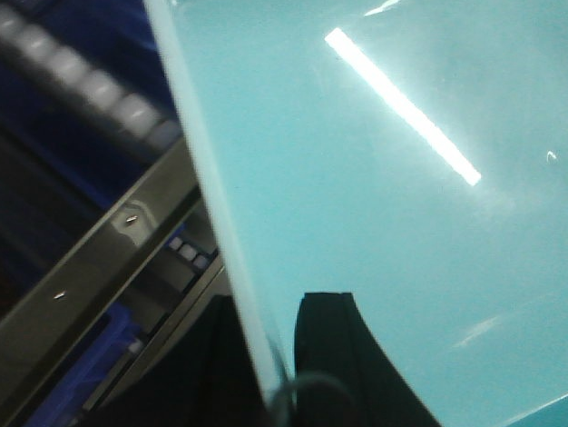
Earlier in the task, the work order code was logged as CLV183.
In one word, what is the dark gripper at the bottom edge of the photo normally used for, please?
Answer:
Grasping
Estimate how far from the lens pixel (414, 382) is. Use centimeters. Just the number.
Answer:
18.9
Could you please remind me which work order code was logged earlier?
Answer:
The work order code logged earlier was CLV183.
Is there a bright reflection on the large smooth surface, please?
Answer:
Yes, a bright streak.
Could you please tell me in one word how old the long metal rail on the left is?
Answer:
Unknown
